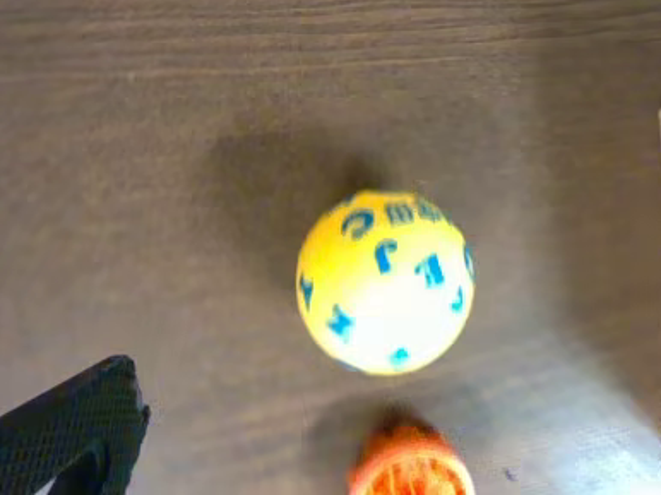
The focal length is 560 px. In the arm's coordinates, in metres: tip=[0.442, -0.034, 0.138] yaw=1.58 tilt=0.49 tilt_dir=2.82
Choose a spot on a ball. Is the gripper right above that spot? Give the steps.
Ball: at (386, 273)
Where the gripper would land: (365, 291)
Offset right in the image ≈ 0.007 m
Offset up in the image ≈ 0.006 m
Image right, in the arm's axes = (cos(yaw), sin(yaw)) = (cos(1.58), sin(1.58)) = (-0.009, 1.000)
Image up, in the arm's axes = (-sin(yaw), cos(yaw)) = (-1.000, -0.009)
Move = offset right × image right + offset up × image up = 0.007 × (-0.009, 1.000) + 0.006 × (-1.000, -0.009) = (-0.006, 0.007) m
New position = tip + move = (0.442, -0.034) + (-0.006, 0.007) = (0.436, -0.027) m
Length of the move = √((-0.006)² + 0.007²) = 0.009 m
Lined up (within 0.02 m)? 0.009 < 0.02, so yes
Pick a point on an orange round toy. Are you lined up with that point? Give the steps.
Orange round toy: at (413, 466)
Where the gripper would land: (365, 291)
Offset right in the image ≈ 0.024 m
Offset up in the image ≈ -0.080 m
Image right, in the arm's axes = (cos(yaw), sin(yaw)) = (cos(1.58), sin(1.58)) = (-0.009, 1.000)
Image up, in the arm's axes = (-sin(yaw), cos(yaw)) = (-1.000, -0.009)
Move = offset right × image right + offset up × image up = 0.024 × (-0.009, 1.000) + (-0.080) × (-1.000, -0.009) = (0.080, 0.025) m
New position = tip + move = (0.442, -0.034) + (0.080, 0.025) = (0.522, -0.009) m
Length of the move = √(0.080² + 0.025²) = 0.084 m
Lined up (within 0.02 m)? 0.084 ≥ 0.02, so no
